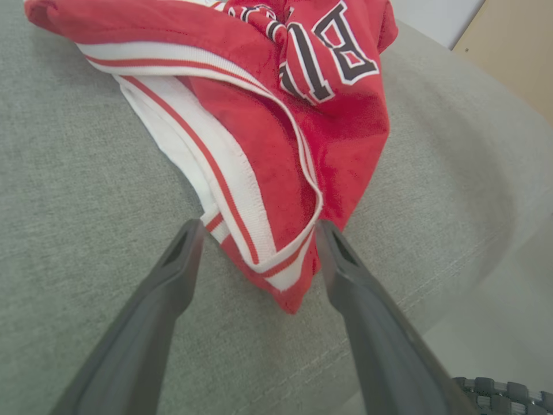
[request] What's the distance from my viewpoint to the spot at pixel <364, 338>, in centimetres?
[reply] Its depth is about 7.1 centimetres.
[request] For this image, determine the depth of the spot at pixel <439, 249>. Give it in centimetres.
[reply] Approximately 18.2 centimetres.
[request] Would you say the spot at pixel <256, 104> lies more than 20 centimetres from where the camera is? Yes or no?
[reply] No
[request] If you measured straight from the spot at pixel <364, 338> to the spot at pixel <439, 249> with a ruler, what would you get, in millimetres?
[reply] Approximately 138 millimetres.
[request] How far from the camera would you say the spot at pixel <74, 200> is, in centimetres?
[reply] Roughly 10.9 centimetres from the viewpoint.
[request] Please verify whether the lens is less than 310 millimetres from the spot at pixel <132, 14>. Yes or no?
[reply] Yes
